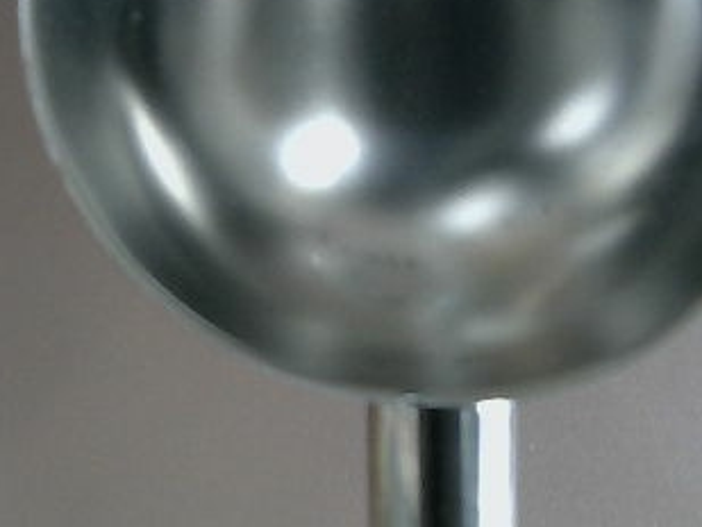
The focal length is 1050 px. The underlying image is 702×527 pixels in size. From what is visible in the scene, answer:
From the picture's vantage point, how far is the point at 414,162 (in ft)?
0.390

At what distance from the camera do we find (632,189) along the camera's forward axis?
12.1 cm

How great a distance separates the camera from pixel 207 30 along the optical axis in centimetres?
12.3

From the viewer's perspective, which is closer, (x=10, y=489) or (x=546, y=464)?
(x=10, y=489)

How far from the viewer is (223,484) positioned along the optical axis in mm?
322

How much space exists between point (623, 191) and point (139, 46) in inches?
2.34

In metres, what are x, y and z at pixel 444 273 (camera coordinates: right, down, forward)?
(0.010, 0.001, 0.116)

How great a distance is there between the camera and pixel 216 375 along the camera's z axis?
1.031ft

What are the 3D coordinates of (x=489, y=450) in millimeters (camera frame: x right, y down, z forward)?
(15, 21, 118)

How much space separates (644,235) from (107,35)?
68 mm

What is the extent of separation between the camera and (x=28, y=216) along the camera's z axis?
0.296 meters

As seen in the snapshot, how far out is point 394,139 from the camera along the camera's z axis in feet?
0.392

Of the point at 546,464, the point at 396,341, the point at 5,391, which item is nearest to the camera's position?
the point at 396,341

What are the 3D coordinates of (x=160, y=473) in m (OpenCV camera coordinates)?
(-0.058, 0.063, 0.319)

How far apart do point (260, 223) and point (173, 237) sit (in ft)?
0.038

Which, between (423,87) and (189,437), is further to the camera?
(189,437)

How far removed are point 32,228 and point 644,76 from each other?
214 millimetres

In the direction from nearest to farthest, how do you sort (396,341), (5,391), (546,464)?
(396,341) < (5,391) < (546,464)

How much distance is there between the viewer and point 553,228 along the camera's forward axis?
0.118 meters

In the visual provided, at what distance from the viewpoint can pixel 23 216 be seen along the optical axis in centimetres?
29.6

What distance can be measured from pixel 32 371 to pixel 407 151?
0.710ft
